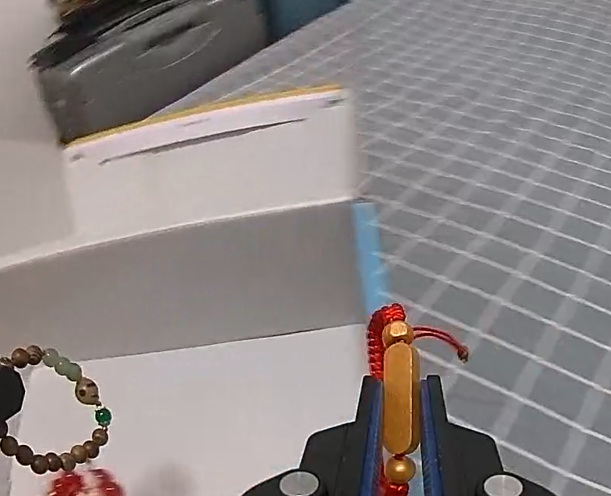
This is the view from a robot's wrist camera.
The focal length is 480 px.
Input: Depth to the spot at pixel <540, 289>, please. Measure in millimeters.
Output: Roughly 359 mm from the viewpoint.
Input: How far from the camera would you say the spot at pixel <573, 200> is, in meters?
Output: Somewhere near 0.439 m.
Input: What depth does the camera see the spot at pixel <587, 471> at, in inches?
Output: Maybe 9.5 in.
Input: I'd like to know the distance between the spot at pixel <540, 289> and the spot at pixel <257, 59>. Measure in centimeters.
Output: Roughly 68.4 cm.
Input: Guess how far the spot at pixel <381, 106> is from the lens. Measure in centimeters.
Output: That's 65.4 cm.
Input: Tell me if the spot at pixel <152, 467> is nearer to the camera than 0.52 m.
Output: yes
